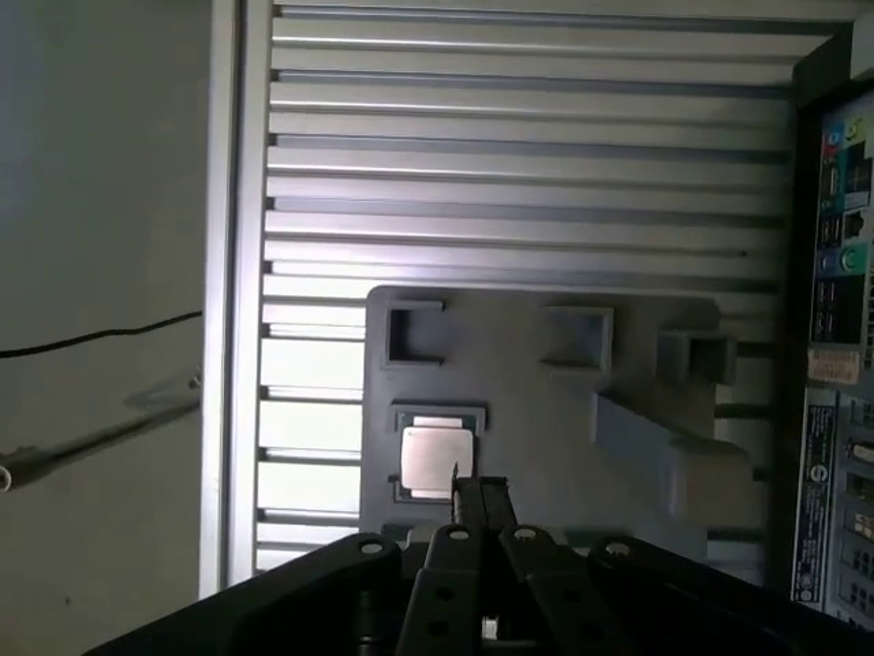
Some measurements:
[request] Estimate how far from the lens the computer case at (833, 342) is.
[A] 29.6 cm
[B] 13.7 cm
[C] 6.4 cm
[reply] A
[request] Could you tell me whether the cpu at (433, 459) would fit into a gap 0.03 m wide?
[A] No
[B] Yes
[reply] A
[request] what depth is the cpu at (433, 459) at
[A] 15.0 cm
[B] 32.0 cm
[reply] B
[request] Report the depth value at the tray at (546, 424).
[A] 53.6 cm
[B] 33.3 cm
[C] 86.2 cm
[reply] B
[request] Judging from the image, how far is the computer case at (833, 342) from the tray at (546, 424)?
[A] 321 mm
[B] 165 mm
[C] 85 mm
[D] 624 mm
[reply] B
